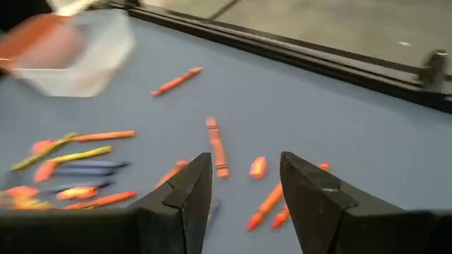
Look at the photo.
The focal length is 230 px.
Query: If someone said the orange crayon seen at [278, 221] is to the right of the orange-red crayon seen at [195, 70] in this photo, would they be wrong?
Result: no
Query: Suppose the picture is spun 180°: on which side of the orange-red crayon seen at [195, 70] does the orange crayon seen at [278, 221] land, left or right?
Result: left
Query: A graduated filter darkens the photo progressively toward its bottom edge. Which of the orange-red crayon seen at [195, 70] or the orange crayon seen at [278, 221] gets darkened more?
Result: the orange crayon
